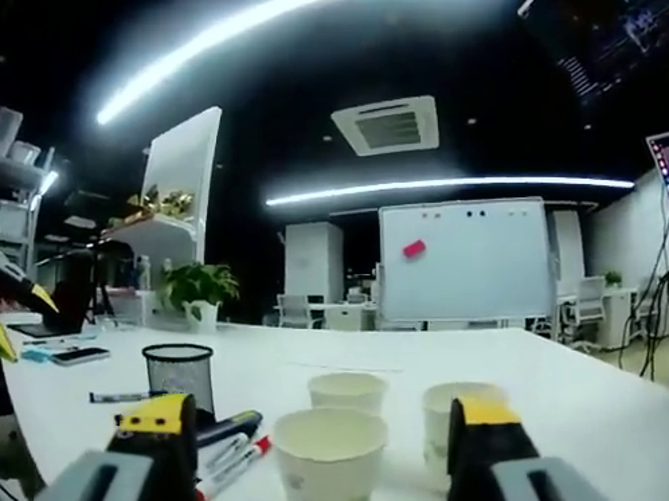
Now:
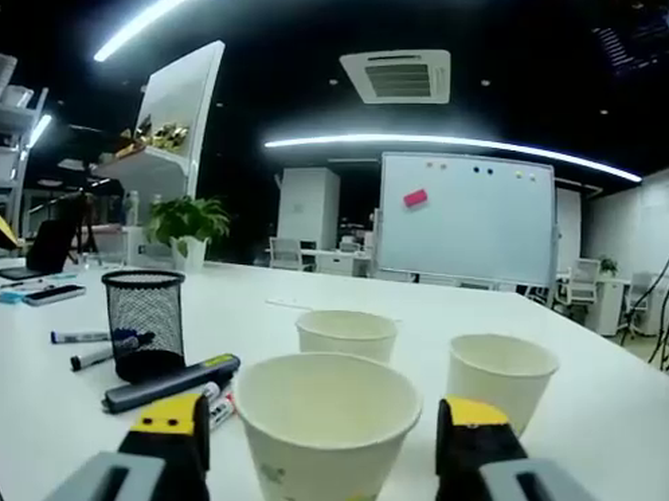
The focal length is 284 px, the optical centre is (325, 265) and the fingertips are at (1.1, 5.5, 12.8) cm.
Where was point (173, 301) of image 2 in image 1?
[204, 371]
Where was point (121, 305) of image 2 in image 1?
[161, 376]
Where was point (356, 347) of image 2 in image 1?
[360, 401]
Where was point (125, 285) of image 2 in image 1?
[163, 359]
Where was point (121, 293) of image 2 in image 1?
[160, 366]
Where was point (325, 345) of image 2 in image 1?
[333, 401]
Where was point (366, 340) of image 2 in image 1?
[368, 395]
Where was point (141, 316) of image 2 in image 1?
[178, 384]
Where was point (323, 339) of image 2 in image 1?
[330, 396]
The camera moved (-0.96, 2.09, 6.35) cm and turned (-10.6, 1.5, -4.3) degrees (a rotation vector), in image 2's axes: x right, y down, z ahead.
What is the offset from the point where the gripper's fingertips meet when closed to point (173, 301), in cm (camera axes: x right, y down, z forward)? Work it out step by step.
In image 1: (204, 371)
Lens distortion: large, but it mostly cancels out here
With the camera's turn undone = (204, 371) rotated by (10.6, -1.5, 4.3) degrees = (196, 306)
Parallax in x = 196 - 173 = 23 px
Pixels from centre = 196 - 325 = -129 px
Depth = (focal length * move right - pixels from centre * move ahead) / parallax = (284 * (-0.96) - (-129) * 6.35) / 23 = (-272.64 - (-819.15)) / 23 = 546.51 / 23 = 23.8 cm
Right of the camera ~ -14.3 cm
Down from the camera ~ 3.4 cm
Offset = (right, down, depth) - fingertips = (-14.3, 3.4, 23.8) - (1.1, 5.5, 12.8) = (-15.4, -2.1, 11.0) cm
If I closed now, would that point be between the fingertips? no
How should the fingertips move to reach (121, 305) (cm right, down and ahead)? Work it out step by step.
In image 1: (161, 376)
Lens distortion: too large to triangulate
Estimated depth ~ 19.8 cm
Right of the camera ~ -17.7 cm
Down from the camera ~ 3.5 cm
Offset = (right, down, depth) - fingertips = (-17.7, 3.5, 19.8) - (1.1, 5.5, 12.8) = (-18.8, -2.0, 7.0) cm
If I closed now, would that point be between the fingertips? no
